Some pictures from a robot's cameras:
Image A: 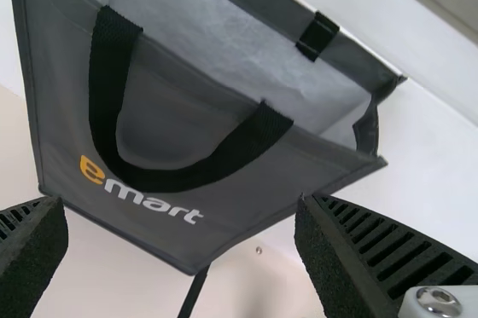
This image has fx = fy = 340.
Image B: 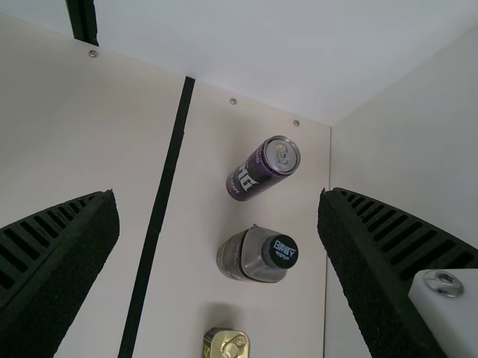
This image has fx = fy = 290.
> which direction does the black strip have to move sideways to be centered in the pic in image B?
Right.
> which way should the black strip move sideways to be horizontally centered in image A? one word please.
Left.
